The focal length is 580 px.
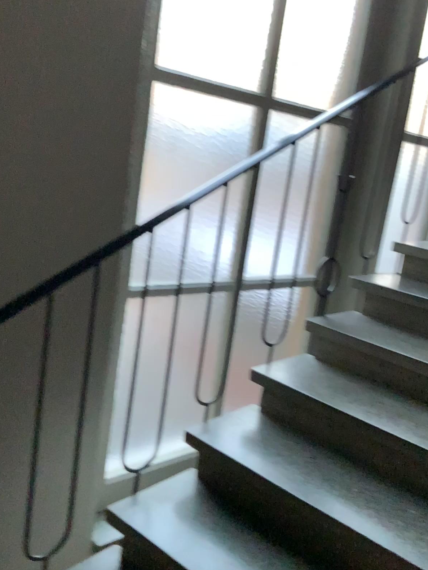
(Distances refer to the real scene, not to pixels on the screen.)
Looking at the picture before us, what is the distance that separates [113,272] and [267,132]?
3.69 ft

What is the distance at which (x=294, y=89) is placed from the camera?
2679mm

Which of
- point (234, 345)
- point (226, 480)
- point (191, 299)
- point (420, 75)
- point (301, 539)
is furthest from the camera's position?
point (420, 75)

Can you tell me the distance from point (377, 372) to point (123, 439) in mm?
1025

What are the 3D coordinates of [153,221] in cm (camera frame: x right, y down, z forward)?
(-18, -19, 176)

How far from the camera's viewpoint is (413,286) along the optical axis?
2679mm

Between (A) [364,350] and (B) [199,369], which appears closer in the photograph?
(A) [364,350]

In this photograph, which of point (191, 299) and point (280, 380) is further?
point (191, 299)

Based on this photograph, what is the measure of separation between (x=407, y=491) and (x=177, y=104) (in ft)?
5.17

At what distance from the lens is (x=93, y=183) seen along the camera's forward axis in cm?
182

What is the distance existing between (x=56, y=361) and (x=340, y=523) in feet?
3.26

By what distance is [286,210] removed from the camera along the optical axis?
3123 mm

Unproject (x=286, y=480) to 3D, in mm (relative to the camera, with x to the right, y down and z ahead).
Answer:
(217, 589, 1765)

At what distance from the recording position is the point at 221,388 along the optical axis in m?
2.85

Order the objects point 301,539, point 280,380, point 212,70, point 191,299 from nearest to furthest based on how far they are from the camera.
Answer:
1. point 301,539
2. point 280,380
3. point 212,70
4. point 191,299

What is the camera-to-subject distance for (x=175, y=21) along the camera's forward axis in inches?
85.6

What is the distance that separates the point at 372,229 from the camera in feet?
9.60

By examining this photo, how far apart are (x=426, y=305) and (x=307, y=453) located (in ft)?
2.82

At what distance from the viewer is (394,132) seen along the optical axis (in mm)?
2865

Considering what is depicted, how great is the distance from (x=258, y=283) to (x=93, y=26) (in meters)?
1.32

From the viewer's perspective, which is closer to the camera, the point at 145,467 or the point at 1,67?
the point at 1,67

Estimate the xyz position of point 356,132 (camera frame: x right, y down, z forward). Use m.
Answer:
(0.72, -0.77, 2.87)

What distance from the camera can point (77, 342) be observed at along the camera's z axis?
1952mm
